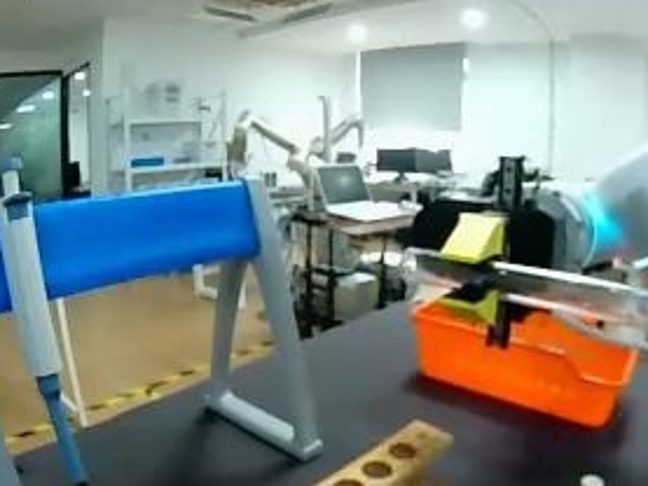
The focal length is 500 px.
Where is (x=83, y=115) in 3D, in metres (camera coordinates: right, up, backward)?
(-2.882, 1.643, -5.415)

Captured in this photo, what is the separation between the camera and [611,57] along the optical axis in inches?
168.03

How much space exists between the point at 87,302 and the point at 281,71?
3.634m

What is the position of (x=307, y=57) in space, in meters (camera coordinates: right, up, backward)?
(-0.208, 2.395, -6.062)

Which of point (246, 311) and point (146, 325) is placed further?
point (246, 311)

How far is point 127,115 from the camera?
4.387 metres

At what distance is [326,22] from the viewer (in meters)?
4.900

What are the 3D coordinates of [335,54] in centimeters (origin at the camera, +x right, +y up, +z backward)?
(15.0, 255.9, -638.9)

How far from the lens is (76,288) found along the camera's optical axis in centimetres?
32.6

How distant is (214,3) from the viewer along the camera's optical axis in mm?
4317

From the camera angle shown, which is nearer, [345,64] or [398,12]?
[398,12]

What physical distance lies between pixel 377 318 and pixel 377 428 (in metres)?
0.369

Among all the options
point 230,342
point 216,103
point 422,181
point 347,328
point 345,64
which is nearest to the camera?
point 230,342

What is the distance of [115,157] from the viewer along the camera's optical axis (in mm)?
4583

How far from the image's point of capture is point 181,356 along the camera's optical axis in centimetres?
258.4

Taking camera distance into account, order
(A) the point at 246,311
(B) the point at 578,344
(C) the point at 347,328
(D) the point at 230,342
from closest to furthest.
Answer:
(D) the point at 230,342
(B) the point at 578,344
(C) the point at 347,328
(A) the point at 246,311

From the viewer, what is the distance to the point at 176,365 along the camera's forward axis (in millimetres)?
2454

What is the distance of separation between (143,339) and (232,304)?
100.61 inches

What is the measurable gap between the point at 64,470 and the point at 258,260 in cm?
29.5

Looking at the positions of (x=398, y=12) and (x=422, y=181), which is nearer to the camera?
(x=398, y=12)

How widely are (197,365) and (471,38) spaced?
15.619 feet

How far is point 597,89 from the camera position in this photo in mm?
4451

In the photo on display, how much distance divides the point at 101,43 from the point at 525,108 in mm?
4526
